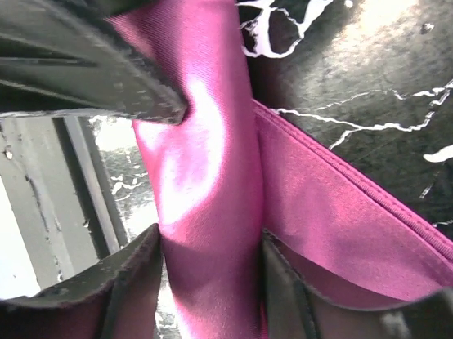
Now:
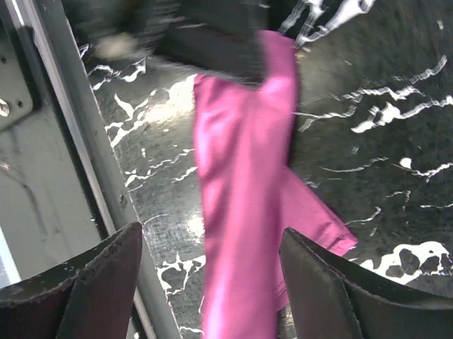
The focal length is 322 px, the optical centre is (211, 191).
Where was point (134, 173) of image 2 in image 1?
[120, 180]
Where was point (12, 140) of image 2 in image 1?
[13, 126]
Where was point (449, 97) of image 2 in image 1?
out of view
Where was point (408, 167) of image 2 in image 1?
out of view
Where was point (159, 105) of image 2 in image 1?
hidden
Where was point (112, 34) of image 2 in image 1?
out of view
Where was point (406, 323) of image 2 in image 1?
on the gripper
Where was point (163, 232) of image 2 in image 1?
hidden
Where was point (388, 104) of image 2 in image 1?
out of view
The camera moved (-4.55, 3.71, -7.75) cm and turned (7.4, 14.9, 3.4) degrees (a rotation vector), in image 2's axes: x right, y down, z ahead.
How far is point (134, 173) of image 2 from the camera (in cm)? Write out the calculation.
Same point in image 1: (120, 180)
Lens distortion: small
With the camera's turn undone = (120, 180) rotated by (-7.4, -14.9, -3.4) degrees = (20, 232)
Shift in x = 20 - 134 = -114 px
Pixels from centre = 20 - 211 = -191 px
Depth = (focal length × move right - pixels from centre × move ahead) / shift = (322 × (-4.55) - (-191) × (-7.75)) / (-114) = (-1465.1 - 1480.25) / (-114) = -2945.35 / (-114) = 25.8 cm
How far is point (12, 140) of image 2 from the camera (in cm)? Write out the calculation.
Same point in image 1: (13, 126)
Lens distortion: small
With the camera's turn undone = (13, 126) rotated by (-7.4, -14.9, -3.4) degrees = (-126, 176)
Shift in x = -126 - 12 = -138 px
Pixels from centre = -126 - 211 = -337 px
Depth = (focal length × move right - pixels from centre × move ahead) / shift = (322 × (-4.55) - (-337) × (-7.75)) / (-138) = (-1465.1 - 2611.75) / (-138) = -4076.85 / (-138) = 29.5 cm
